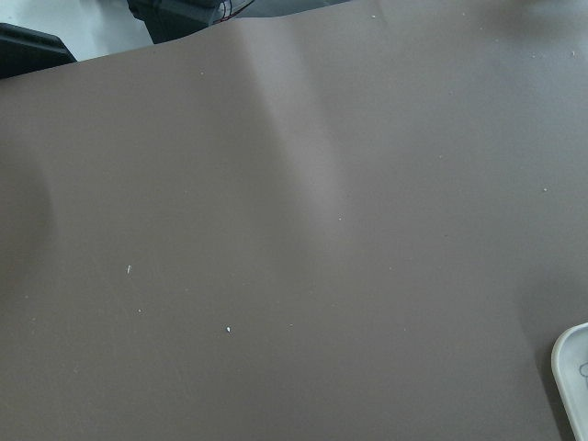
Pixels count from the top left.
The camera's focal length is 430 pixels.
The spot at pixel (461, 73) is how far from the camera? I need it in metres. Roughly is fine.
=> 0.43
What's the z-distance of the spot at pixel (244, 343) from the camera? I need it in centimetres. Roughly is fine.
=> 37
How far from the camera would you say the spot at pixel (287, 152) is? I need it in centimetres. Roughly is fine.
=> 40
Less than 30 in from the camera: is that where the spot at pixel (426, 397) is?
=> Yes
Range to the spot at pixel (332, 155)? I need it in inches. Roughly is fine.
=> 16
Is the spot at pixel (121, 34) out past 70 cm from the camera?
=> No
